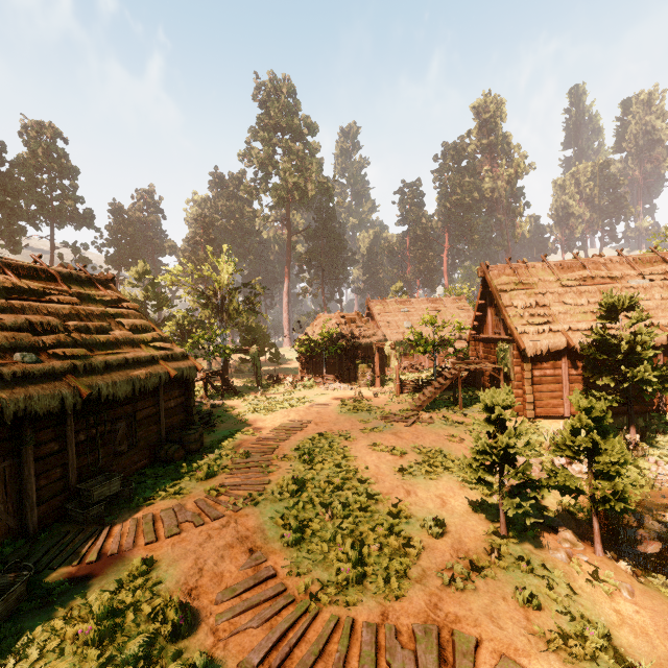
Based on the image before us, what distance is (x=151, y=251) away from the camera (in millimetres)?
66562

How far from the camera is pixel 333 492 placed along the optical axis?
10125 mm

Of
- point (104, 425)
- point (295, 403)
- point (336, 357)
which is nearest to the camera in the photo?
point (104, 425)

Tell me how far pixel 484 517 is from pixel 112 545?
9298 millimetres

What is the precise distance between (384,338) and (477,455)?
25438mm

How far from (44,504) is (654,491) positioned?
18.5 metres

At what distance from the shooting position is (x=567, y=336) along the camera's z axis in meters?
15.3

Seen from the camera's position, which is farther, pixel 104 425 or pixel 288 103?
pixel 288 103

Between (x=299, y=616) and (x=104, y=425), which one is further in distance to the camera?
(x=104, y=425)

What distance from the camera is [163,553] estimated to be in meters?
7.36

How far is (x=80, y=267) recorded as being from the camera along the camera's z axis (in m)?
14.6

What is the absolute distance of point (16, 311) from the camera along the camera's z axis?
9.95 m

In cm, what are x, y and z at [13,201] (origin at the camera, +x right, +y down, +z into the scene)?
(-4006, -1648, 4169)

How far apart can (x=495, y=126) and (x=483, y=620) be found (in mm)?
94564

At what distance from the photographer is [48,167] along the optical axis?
1811 inches

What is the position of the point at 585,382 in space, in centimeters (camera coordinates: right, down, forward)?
(1170, 226, 1556)

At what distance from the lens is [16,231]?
4122 cm

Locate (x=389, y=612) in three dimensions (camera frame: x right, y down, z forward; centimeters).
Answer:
(104, 517, 620)

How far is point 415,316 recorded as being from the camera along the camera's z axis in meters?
37.5

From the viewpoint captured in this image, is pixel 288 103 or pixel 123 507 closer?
pixel 123 507

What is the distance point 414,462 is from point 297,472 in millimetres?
4250

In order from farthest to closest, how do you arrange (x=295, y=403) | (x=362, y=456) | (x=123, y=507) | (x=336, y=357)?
(x=336, y=357)
(x=295, y=403)
(x=362, y=456)
(x=123, y=507)

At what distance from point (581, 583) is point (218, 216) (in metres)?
73.6
